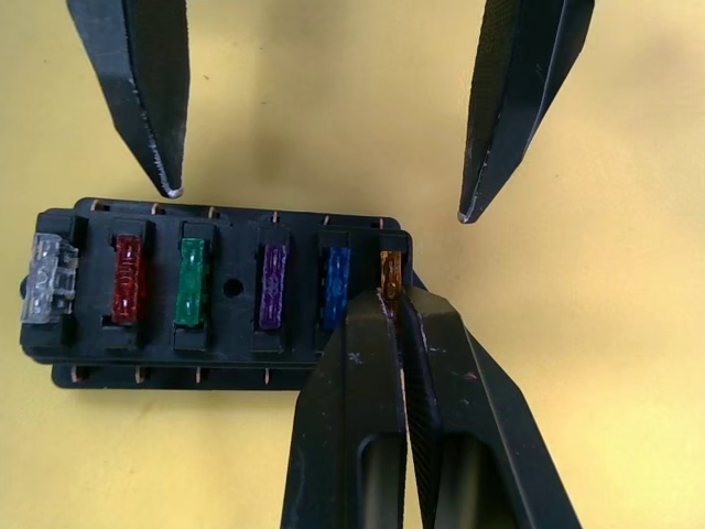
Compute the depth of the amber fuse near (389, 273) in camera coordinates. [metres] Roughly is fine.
0.11

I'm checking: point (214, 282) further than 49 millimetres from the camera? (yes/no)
Yes.

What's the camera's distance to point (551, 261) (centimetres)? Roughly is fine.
15

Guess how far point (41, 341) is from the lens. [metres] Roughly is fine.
0.10

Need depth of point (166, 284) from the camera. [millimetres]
106

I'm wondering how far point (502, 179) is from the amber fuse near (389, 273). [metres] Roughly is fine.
0.03

